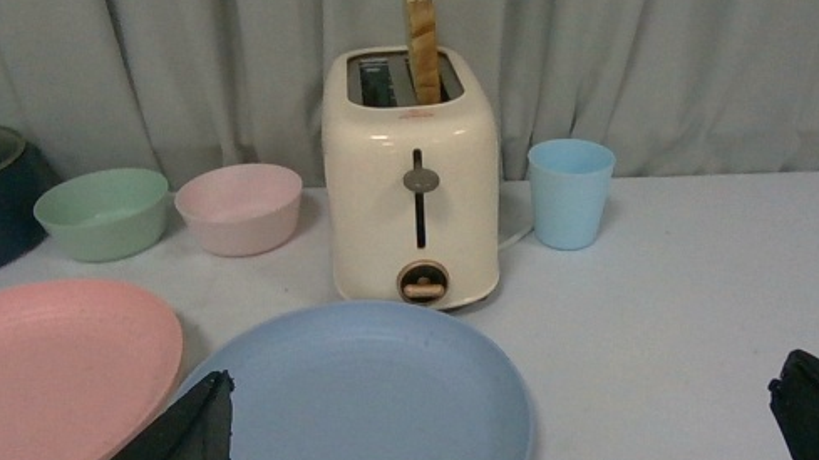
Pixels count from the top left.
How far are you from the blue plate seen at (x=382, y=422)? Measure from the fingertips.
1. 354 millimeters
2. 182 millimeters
1.
